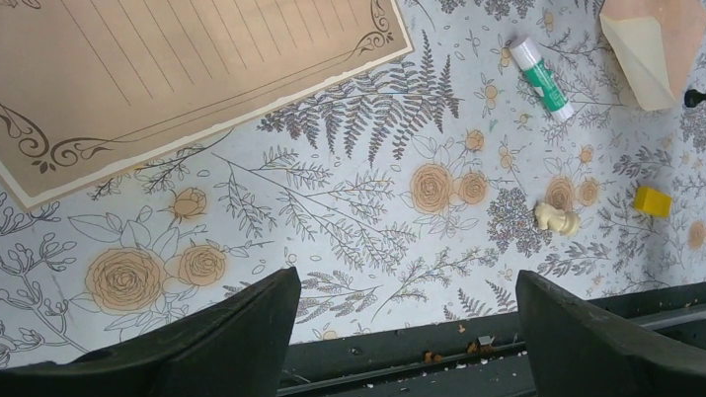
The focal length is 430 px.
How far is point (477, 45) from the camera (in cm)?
34.6
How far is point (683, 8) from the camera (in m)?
0.47
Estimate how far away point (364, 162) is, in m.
0.31
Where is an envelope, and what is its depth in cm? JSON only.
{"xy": [655, 18], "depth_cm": 44.9}
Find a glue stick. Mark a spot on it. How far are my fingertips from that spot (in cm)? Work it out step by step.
Where the fingertips would meet: pixel (405, 279), depth ~ 14.9 cm
Glue stick: pixel (524, 50), depth ~ 34.9 cm
Ahead = object depth - fingertip depth = 34.9 - 14.9 = 20.0 cm
Right of the fingertips ~ 9.5 cm
Down from the fingertips ~ -16.3 cm
Distance = sqrt(ahead**2 + right**2 + down**2) = sqrt(20.0**2 + 9.5**2 + (-16.3)**2) = 27.5 cm
